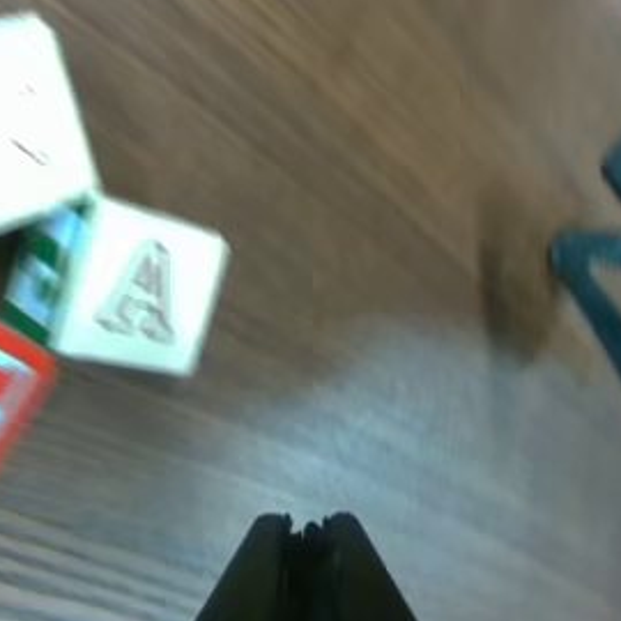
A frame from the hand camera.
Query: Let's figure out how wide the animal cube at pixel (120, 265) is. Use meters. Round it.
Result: Around 0.04m.
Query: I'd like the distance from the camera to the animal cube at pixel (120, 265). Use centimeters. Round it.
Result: Around 14cm.
